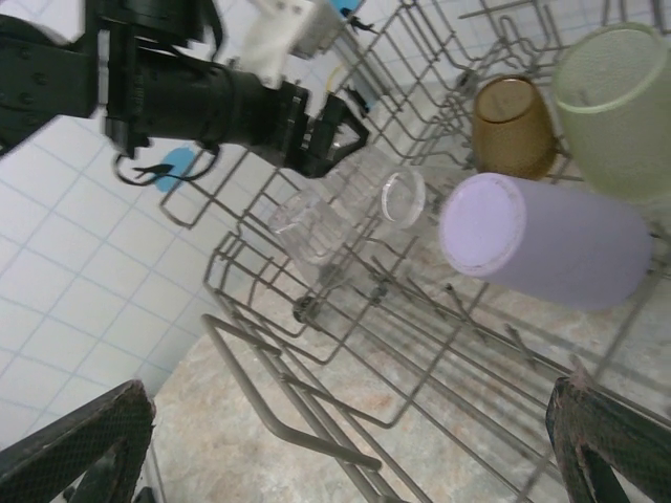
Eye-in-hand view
The additional distance from the camera to the point at column 254, row 245, beyond the point at column 285, row 431, is 59.9 centimetres.
From where the picture was taken, the point at column 512, row 37 is about 52.2 centimetres away.
Going straight from the point at column 512, row 37 to the point at column 308, row 359 covers 48.3 centimetres.
In camera coordinates, the point at column 37, row 449 has a depth of 6.4 centimetres.
The point at column 308, row 359 is at a depth of 49.6 centimetres.
Along the camera's viewing axis, the point at column 272, row 82 is 32.1 centimetres out.
The Euclidean distance from the point at column 37, row 449 to the point at column 60, row 347 measures 72.3 centimetres.
